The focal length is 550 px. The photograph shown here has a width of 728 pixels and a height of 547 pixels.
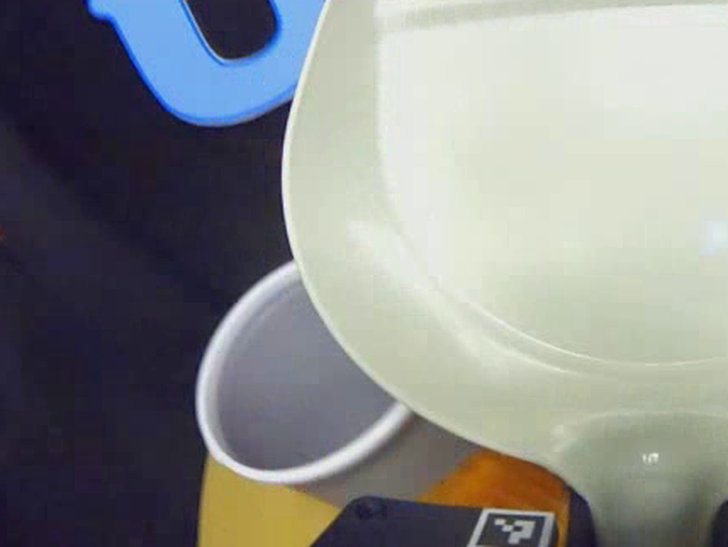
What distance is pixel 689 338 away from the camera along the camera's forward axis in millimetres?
120

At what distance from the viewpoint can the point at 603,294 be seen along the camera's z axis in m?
0.132

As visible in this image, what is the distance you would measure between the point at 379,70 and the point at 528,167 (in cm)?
5.8

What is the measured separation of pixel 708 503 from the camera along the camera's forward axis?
8.9 cm

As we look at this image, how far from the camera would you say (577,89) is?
128 mm

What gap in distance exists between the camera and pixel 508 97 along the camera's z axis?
0.139 meters

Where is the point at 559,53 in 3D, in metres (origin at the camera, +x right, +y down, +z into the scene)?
(0.049, -0.068, 0.129)

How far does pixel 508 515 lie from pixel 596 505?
0.087ft

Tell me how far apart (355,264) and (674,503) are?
4.01 inches

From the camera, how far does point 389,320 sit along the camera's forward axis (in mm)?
144

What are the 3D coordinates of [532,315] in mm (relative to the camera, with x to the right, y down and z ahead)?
(45, 13, 142)

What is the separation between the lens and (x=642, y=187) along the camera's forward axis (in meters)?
0.124

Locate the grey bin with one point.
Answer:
[289,401]

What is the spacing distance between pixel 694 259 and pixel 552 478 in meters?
0.073

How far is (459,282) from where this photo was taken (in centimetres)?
15.1
